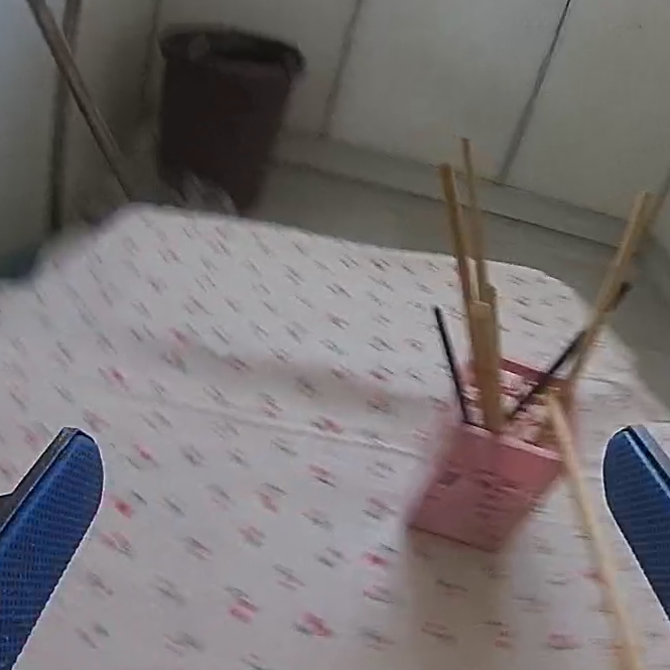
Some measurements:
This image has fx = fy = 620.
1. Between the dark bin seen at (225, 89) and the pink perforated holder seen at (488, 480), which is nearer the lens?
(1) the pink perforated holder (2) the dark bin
(1)
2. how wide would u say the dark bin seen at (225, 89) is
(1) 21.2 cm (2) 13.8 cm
(1)
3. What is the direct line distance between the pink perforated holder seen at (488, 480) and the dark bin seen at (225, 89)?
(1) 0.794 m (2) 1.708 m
(1)
